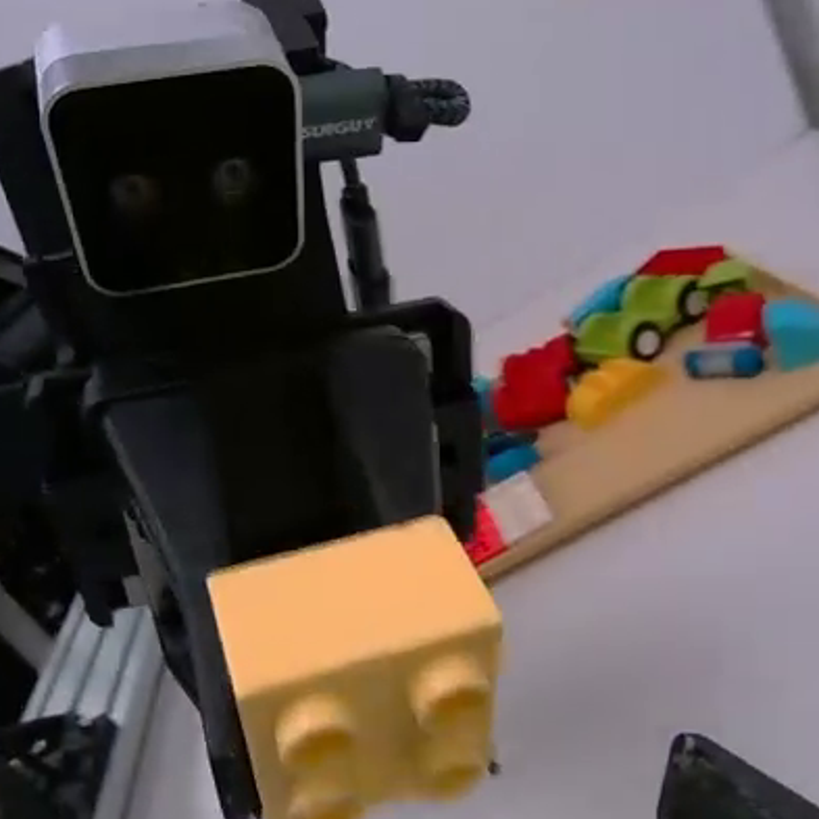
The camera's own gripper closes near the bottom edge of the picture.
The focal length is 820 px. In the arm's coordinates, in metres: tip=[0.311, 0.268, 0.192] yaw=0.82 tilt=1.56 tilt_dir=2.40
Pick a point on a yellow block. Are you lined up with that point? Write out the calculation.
Yellow block: at (357, 640)
Where the gripper would land if lowered straight down: (331, 784)
Offset right in the picture ≈ 0.012 m
Offset up in the picture ≈ 0.007 m
Picture right, in the arm's axes = (cos(yaw), sin(yaw)) = (cos(0.82), sin(0.82)) = (0.682, 0.731)
Picture up, in the arm's axes = (-sin(yaw), cos(yaw)) = (-0.731, 0.682)
Move = offset right × picture right + offset up × picture up = 0.012 × (0.682, 0.731) + 0.007 × (-0.731, 0.682) = (0.003, 0.014) m
New position = tip + move = (0.311, 0.268) + (0.003, 0.014) = (0.314, 0.282) m
Distance to move = √(0.003² + 0.014²) = 0.014 m
Lined up (within 0.02 m)? 0.014 < 0.02, so yes
